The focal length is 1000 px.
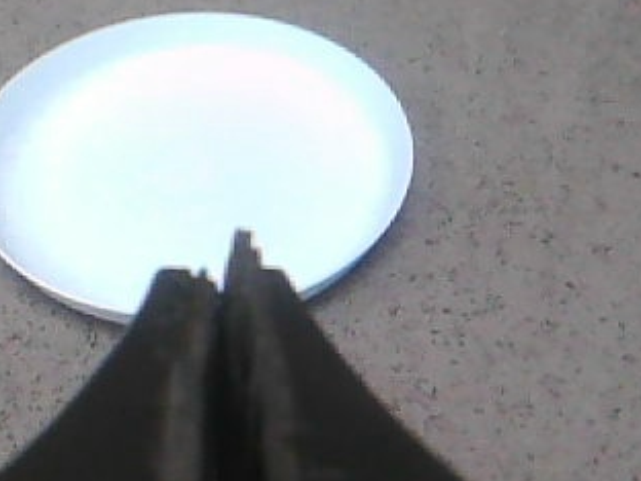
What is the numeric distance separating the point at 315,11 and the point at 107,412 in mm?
457

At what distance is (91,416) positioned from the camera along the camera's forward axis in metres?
0.082

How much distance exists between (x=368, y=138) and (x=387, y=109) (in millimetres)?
15

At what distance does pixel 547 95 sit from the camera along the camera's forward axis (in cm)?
47.3

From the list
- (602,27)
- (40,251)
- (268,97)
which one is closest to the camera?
(40,251)

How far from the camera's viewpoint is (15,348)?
0.371 meters

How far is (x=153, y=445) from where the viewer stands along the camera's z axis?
78mm

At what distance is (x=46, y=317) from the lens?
15.00 inches

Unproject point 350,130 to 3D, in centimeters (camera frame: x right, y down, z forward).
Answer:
(1.3, -4.8, 44.6)

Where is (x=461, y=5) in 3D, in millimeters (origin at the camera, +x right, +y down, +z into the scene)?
(74, -122, 523)

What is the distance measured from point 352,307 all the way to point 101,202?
0.116m

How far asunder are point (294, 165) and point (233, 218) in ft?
0.134

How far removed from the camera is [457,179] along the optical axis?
435 millimetres

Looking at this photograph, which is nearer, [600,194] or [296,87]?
[600,194]

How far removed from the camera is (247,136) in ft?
1.475

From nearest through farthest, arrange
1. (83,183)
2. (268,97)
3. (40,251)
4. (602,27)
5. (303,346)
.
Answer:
(303,346) → (40,251) → (83,183) → (268,97) → (602,27)

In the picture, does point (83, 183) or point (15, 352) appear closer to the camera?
point (15, 352)

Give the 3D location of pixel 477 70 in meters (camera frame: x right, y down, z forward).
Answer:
(0.075, -0.081, 0.486)

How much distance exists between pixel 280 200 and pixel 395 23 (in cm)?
14.1

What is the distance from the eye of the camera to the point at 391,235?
41.3cm

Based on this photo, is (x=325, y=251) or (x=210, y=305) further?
(x=325, y=251)

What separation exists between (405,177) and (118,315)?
0.127 metres

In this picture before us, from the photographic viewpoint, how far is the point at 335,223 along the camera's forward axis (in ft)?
1.353
